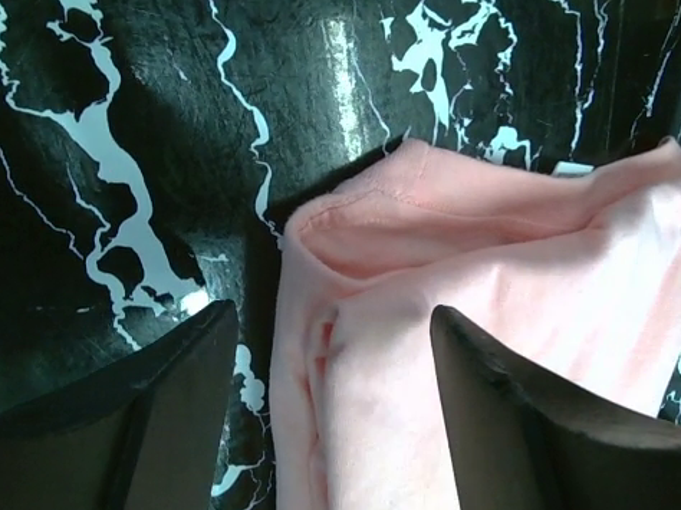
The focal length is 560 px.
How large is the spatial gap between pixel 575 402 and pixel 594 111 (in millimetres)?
174

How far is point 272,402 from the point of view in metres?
0.179

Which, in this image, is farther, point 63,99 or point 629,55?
point 629,55

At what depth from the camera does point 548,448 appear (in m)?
0.071

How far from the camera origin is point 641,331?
250 millimetres

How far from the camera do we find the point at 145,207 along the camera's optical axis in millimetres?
142

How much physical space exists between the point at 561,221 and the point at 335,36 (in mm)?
113

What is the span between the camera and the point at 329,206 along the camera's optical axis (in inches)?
6.50

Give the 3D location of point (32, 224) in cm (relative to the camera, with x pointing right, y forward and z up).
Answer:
(-7.1, 12.9, 0.7)

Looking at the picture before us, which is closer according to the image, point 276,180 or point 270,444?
point 276,180

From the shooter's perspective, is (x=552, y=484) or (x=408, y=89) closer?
(x=552, y=484)

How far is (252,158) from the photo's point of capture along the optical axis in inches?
6.00

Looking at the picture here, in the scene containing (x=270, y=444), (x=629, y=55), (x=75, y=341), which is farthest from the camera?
(x=629, y=55)

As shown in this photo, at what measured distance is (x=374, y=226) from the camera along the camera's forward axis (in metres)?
0.174

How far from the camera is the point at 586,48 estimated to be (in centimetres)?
20.8

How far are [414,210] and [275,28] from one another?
0.070 meters

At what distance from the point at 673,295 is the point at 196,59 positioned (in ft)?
0.756

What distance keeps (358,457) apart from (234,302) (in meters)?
0.058

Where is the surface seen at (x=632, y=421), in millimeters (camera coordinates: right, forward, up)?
(40, 76, -23)

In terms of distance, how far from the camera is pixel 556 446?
0.068 metres

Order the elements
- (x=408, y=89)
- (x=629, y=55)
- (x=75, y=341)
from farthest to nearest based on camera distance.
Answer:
(x=629, y=55), (x=408, y=89), (x=75, y=341)

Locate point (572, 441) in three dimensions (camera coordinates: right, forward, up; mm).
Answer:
(27, 65, -22)

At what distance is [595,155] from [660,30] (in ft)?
0.186
